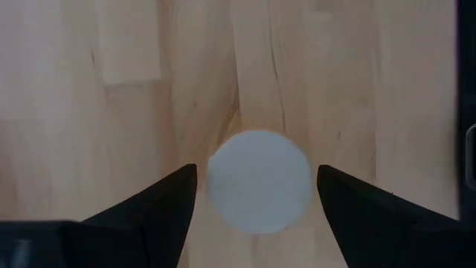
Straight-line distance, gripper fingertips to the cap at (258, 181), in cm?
0.5cm
